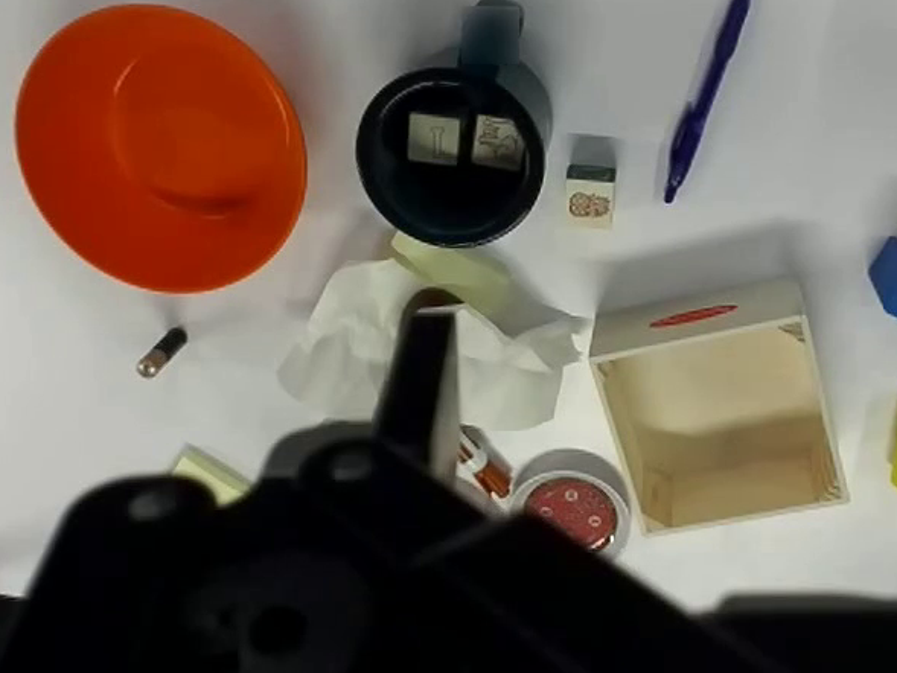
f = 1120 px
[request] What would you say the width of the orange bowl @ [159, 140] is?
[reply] approx. 7.2 inches
